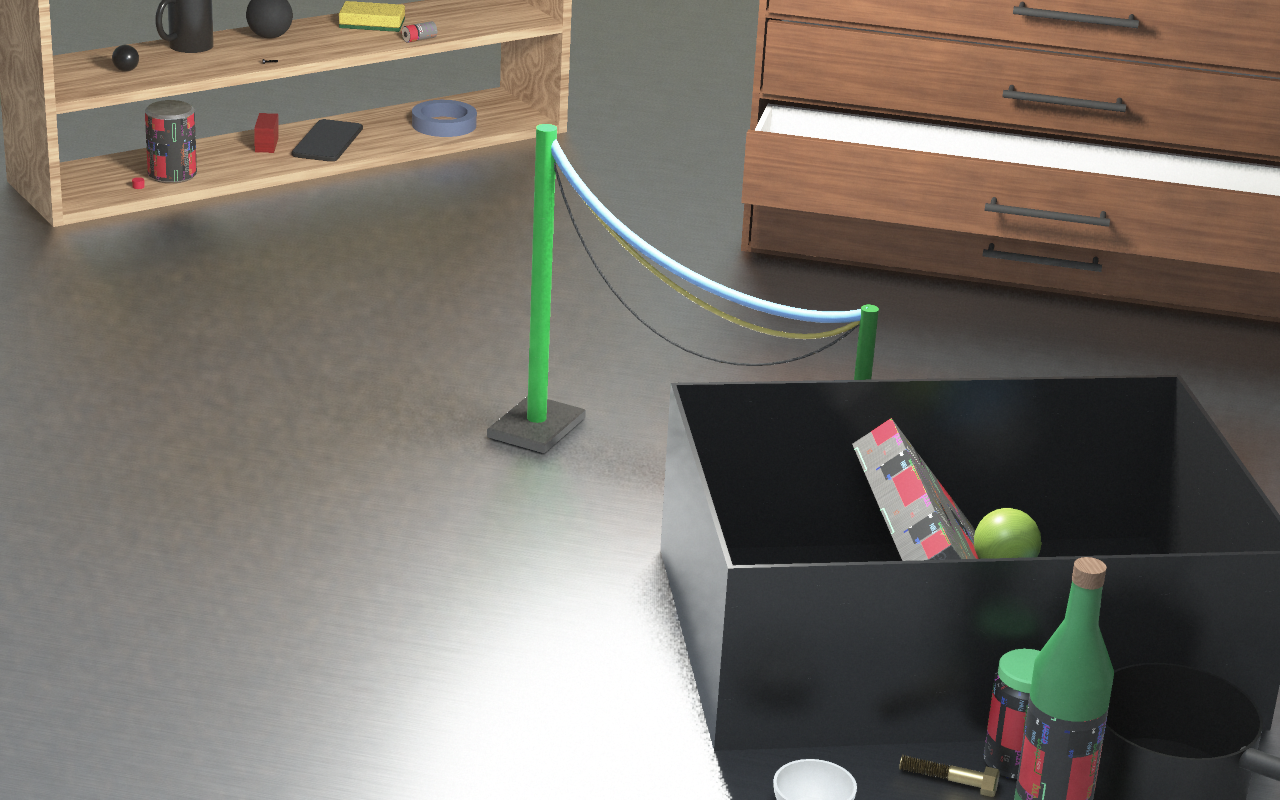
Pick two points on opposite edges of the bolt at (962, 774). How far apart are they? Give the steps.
Actual span ≈ 10.0 cm
Endpoints: (901, 759), (997, 783)
Span in pixels = √((997 − 901)² + (783 − 759)²) = 99 px
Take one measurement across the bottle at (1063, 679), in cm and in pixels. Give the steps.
Actual span ≈ 7.5 cm
Endpoints: (1032, 675), (1111, 687)
Span in pixels = √((1111 − 1032)² + (687 − 675)²) = 80 px
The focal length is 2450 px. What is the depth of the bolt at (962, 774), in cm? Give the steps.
Depth = focal length × actual span ÷ span in pixels = 2450 × 10.0 ÷ 99 = 247.5 cm
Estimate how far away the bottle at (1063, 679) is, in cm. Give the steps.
Depth = focal length × actual span ÷ span in pixels = 2450 × 7.5 ÷ 80 = 229.7 cm
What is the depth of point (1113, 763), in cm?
242.8
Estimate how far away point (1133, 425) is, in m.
2.868
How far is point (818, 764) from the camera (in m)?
2.450
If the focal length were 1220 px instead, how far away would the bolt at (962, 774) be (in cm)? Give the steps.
Depth = focal length × actual span ÷ span in pixels = 1220 × 10.0 ÷ 99 = 123.2 cm
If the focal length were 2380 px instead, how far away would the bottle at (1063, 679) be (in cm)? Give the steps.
Depth = focal length × actual span ÷ span in pixels = 2380 × 7.5 ÷ 80 = 223.1 cm
